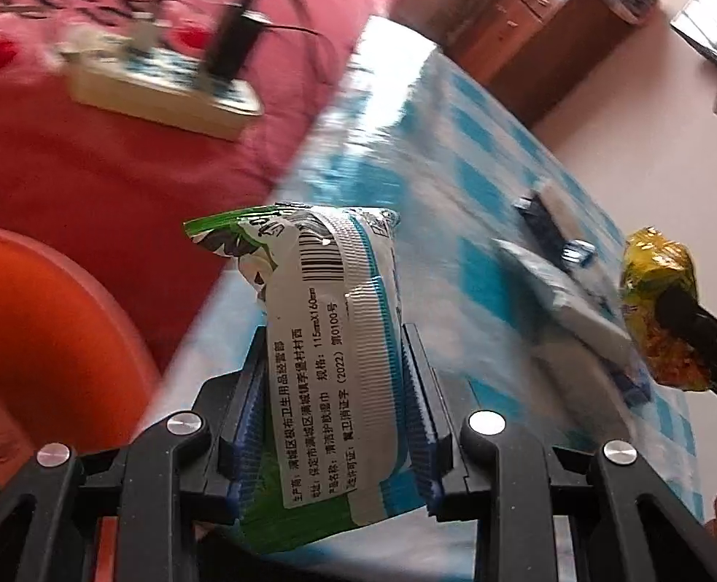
Work out how far the point at (154,337) is from the camera's viewpoint. Report lengths in centimeters. Use a full sentence.
The point at (154,337) appears at a camera distance of 32.7 cm.
Camera-to-point at (250,438) range? Report lengths in centimeters. Use a full sentence.
In camera coordinates, the point at (250,438) has a depth of 8.3 cm.
Tell me how far into the scene the point at (244,483) sits, measured from the camera. Report lengths in centimeters. Use a full sentence.
Relative to the camera, the point at (244,483) sits at a depth of 7.5 cm.
100 cm — is the point at (195,52) closer than that to the camera?
yes
camera to the point at (264,186) distance pls
Report lengths in centimeters. Use a full sentence.
Along the camera's viewing axis, the point at (264,186) is 36.2 cm out.
